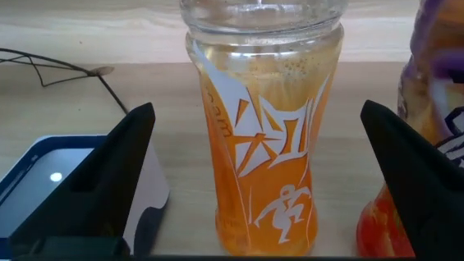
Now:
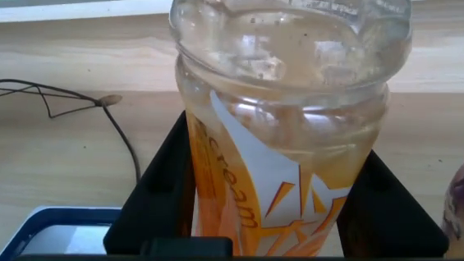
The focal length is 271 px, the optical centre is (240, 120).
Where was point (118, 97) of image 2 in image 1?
[110, 68]
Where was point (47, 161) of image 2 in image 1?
[42, 121]
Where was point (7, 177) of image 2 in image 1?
[4, 135]
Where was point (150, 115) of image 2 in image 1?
[143, 83]
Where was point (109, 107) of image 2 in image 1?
[103, 76]
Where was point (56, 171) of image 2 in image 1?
[52, 129]
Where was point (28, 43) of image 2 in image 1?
[19, 14]
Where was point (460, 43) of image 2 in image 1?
hidden
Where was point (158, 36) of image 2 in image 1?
[151, 7]
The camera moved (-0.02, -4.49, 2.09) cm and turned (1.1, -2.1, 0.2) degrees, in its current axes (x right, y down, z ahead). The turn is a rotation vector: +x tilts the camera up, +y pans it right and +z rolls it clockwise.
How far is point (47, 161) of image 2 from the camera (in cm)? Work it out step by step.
In image 1: (42, 121)
Lens distortion: small
Without the rotation = (42, 121) rotated by (-1.1, 2.1, -0.2) degrees = (57, 127)
Parallax in y = 127 - 161 = -34 px
Pixels from centre = 127 - 120 = 7 px
Depth = (focal length * move down - pixels from centre * move ahead) / parallax = (271 * (-4.49) - 7 * 2.09) / (-34) = (-1216.79 - 14.63) / (-34) = -1231.42 / (-34) = 36.2 cm
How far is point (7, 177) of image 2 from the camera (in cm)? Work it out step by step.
In image 1: (4, 135)
Lens distortion: small
Without the rotation = (4, 135) rotated by (-1.1, 2.1, -0.2) degrees = (21, 140)
Parallax in y = 140 - 177 = -37 px
Pixels from centre = 140 - 120 = 20 px
Depth = (focal length * move down - pixels from centre * move ahead) / parallax = (271 * (-4.49) - 20 * 2.09) / (-37) = (-1216.79 - 41.8) / (-37) = -1258.59 / (-37) = 34.0 cm
